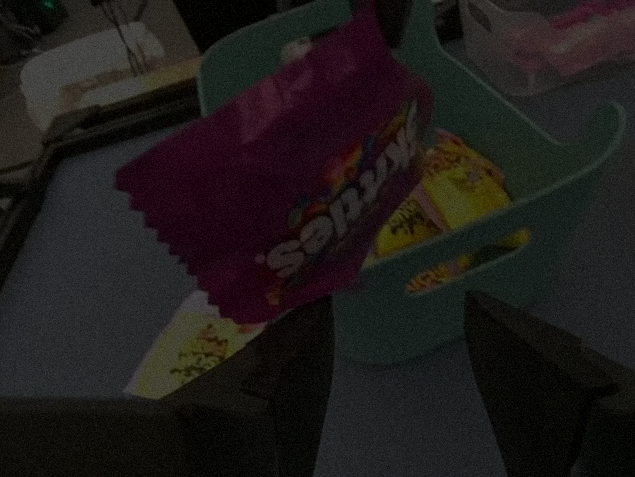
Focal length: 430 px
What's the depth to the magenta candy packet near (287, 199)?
8.4 cm.
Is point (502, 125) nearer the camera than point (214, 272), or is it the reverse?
Point (214, 272).
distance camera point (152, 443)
3.7 cm.
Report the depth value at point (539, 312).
24.5 cm.
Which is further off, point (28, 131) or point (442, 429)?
Point (28, 131).
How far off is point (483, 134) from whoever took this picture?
29.6 cm.
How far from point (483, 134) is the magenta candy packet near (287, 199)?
25.4 cm.
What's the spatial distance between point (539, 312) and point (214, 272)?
22.4 cm.
